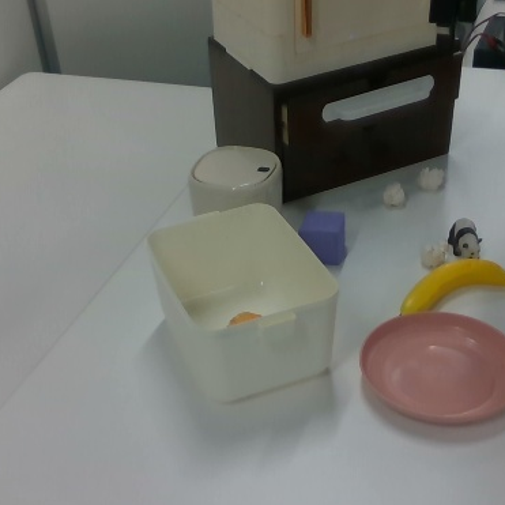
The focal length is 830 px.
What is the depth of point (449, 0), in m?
0.964
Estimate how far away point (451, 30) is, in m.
1.008
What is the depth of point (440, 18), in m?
0.982
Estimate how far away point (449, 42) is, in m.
1.019
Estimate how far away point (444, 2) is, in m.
0.967
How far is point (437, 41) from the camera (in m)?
1.018
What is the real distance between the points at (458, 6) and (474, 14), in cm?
9.8
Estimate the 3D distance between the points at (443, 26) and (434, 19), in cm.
2.3
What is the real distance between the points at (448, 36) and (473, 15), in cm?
10.0
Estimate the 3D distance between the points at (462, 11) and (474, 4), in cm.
1.9
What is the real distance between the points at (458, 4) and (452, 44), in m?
0.048
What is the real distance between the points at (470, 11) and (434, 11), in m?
0.121
